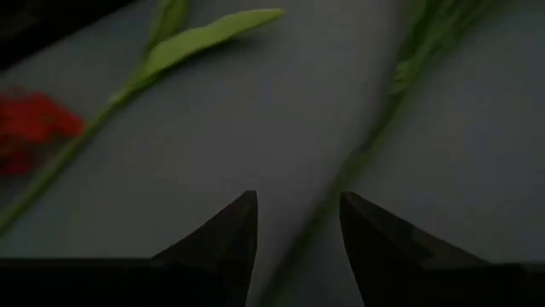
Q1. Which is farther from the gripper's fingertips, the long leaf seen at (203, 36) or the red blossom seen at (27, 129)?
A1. red blossom

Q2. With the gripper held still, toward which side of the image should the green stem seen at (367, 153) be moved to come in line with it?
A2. left

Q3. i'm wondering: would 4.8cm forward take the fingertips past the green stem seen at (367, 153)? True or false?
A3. true

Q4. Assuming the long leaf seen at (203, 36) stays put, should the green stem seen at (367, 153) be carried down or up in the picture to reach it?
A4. up

